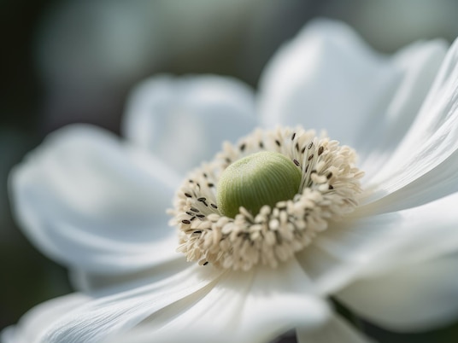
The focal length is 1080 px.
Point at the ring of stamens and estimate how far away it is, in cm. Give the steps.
Position in the image: (277, 220)
Opposite edges: (179, 241), (355, 162)
Apparent size = sqrt((355 - 179)**2 + (241 - 162)**2) = 193 px
Actual size ~ 2.3 cm
Depth = focal length * actual size / apparent size = 1080 * 2.3 / 193 = 12.9 cm
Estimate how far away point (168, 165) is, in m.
0.174
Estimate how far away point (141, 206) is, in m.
0.164
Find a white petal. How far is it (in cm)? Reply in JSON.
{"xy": [396, 239], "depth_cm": 10.8}
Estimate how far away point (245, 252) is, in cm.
12.8
